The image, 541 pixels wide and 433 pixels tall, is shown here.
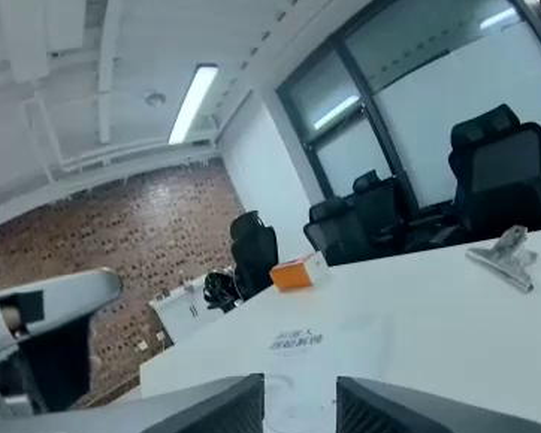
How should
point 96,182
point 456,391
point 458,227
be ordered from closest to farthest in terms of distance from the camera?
point 456,391
point 458,227
point 96,182

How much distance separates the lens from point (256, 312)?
1.746ft

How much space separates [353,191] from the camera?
2214 millimetres

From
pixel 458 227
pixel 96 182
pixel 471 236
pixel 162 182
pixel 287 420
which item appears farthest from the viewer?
pixel 162 182

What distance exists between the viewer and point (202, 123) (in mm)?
3158

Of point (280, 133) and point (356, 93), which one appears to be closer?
point (356, 93)

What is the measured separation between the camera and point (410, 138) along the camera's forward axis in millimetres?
1823

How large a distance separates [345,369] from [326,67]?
9.162 ft

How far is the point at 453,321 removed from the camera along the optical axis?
0.586 ft

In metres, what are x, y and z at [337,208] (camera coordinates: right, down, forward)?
(0.536, -0.077, 1.793)

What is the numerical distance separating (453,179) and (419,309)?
6.530 feet

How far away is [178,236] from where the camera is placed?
292.5 centimetres

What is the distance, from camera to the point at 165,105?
8.304 feet

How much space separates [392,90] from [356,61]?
491 mm

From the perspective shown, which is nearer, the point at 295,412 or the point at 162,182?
the point at 295,412

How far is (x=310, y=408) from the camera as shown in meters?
0.158

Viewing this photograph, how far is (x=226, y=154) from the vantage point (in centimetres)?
352.2

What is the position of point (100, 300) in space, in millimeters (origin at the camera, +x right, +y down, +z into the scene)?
(-120, 53, 133)

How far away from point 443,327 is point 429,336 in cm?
2.0

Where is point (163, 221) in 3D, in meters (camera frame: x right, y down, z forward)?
(-1.402, 0.035, 2.890)

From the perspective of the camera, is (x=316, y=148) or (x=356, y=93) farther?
(x=316, y=148)

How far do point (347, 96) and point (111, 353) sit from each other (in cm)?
380.9

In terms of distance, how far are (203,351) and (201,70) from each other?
2.099m
